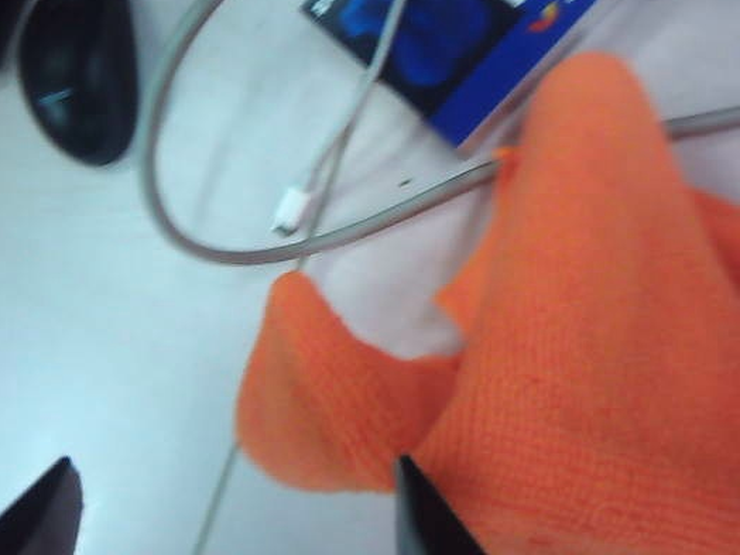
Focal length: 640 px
Prompt: The blue box seen at 458,19 closer than 10 cm to the fingertips?
Response: No

